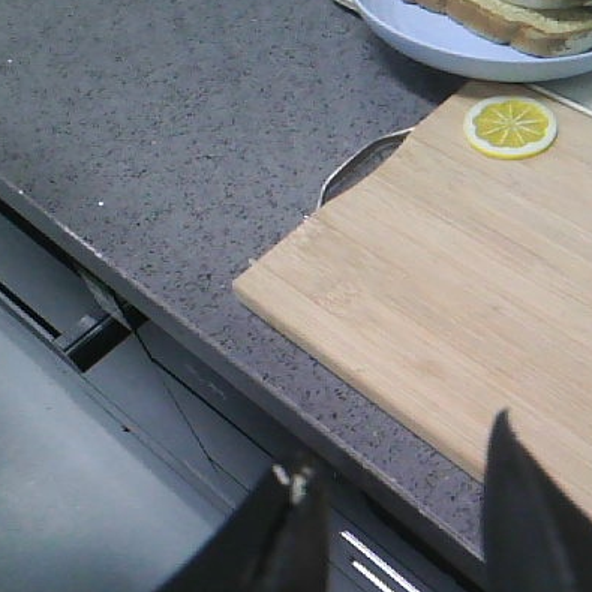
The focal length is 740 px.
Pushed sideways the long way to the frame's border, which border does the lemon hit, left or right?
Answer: Left.
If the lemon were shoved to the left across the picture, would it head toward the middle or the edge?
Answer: The middle.
